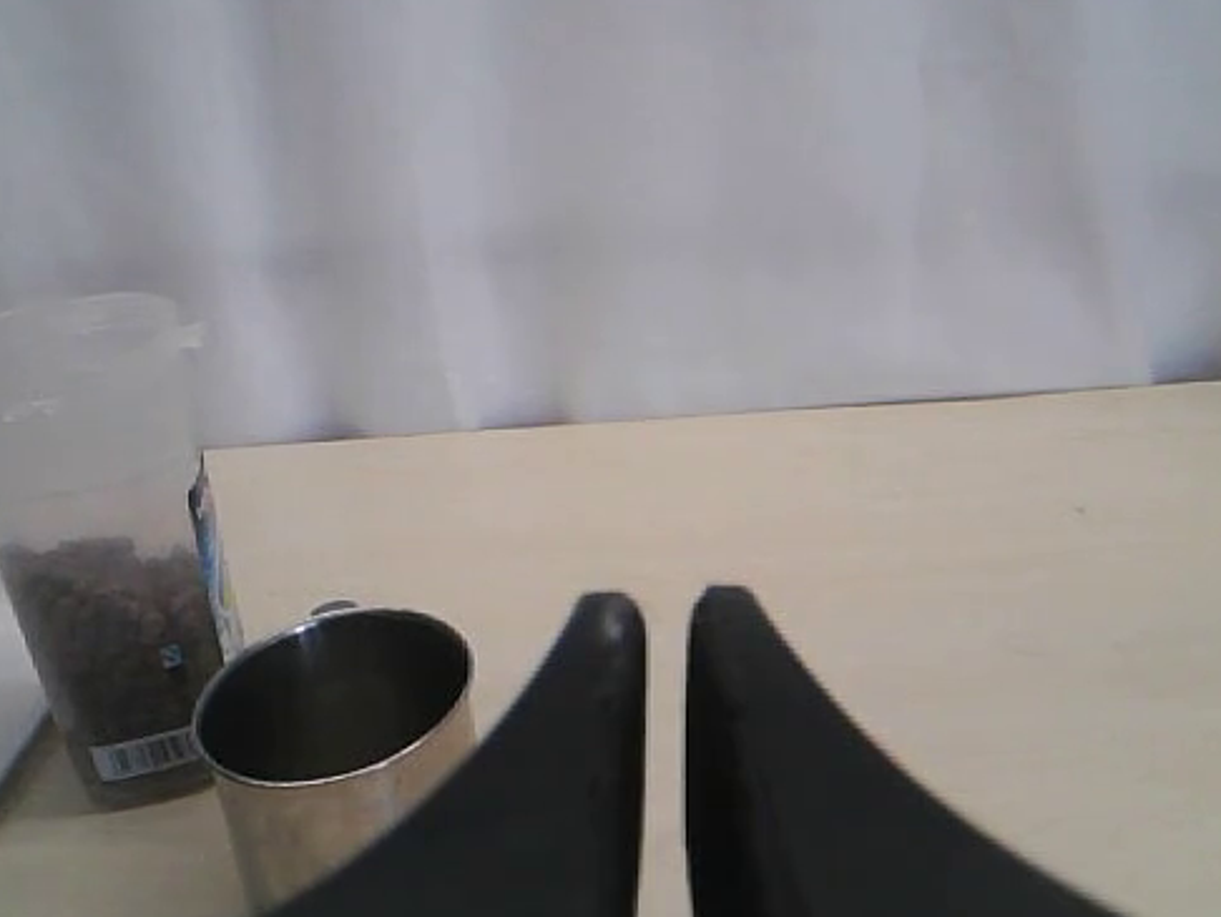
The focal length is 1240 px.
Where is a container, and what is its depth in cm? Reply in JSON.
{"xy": [86, 526], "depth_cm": 40.9}
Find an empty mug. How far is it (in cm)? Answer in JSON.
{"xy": [337, 734], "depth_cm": 42.3}
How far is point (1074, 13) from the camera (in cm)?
62.0
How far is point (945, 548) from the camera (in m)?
0.58
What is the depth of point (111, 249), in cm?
68.7
